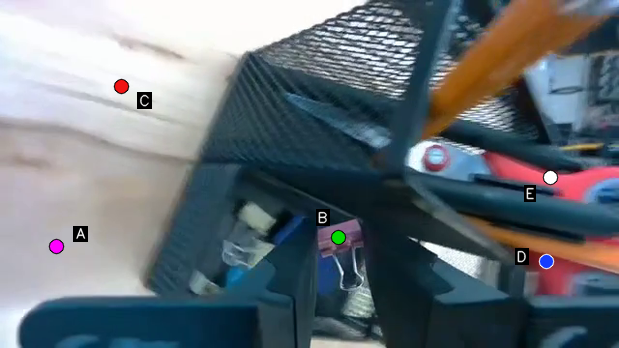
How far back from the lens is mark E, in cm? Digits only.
11.1
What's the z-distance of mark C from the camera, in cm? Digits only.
11.5
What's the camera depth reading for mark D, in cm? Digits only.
10.7
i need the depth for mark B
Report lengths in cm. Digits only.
10.5
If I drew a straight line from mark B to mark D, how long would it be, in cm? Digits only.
7.3
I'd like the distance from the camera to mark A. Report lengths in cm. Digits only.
10.5
